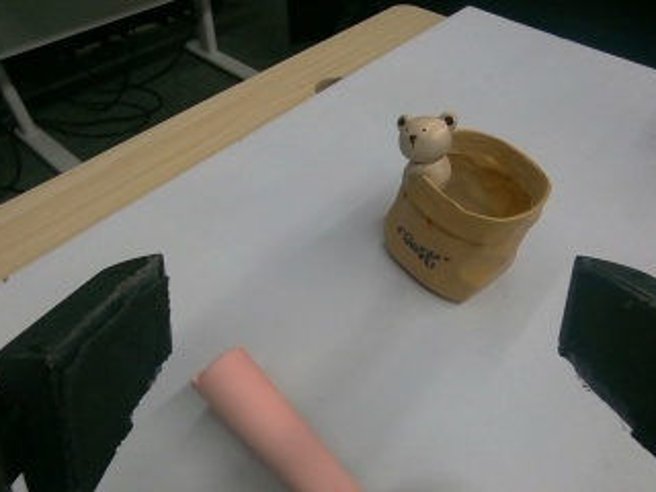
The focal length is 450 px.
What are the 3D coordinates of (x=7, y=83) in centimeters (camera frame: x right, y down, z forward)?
(-94.3, -47.9, 129.3)

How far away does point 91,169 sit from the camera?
384 mm

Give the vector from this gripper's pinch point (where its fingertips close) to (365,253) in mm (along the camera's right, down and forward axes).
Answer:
(17, -3, 192)

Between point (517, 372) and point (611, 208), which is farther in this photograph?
point (611, 208)

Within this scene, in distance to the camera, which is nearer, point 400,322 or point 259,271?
point 400,322

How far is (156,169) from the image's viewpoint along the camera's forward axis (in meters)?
0.39

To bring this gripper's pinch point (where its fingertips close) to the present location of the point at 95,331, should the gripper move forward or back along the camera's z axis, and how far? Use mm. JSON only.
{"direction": "back", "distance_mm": 47}

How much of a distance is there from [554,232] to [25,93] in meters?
1.88

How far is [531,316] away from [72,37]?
204.3 centimetres

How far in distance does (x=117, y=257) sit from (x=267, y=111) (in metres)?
0.23

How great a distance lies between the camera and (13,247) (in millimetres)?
325

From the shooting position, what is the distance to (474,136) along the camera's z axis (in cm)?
26.8

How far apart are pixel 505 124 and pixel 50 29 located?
1.54 meters

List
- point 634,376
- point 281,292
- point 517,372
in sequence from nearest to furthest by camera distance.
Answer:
point 634,376 → point 517,372 → point 281,292

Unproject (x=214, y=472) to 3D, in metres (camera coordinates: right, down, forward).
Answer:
(-0.055, 0.110, 0.214)

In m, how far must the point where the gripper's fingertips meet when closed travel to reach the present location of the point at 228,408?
0.13

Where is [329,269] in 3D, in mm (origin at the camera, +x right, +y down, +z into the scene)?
(1, 16, 295)

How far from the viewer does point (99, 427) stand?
2.62 inches

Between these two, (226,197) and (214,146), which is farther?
(214,146)

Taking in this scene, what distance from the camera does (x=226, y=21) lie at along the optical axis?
204.1cm

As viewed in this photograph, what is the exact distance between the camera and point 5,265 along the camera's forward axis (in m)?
0.31

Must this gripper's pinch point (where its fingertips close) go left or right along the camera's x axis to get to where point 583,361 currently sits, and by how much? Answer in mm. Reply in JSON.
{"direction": "right", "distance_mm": 41}

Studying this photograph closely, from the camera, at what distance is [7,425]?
55 mm

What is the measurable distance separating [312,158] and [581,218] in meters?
0.21

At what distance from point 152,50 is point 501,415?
6.635 ft

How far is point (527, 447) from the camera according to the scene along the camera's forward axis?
0.746 ft

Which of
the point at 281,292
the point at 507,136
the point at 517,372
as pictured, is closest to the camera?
the point at 517,372
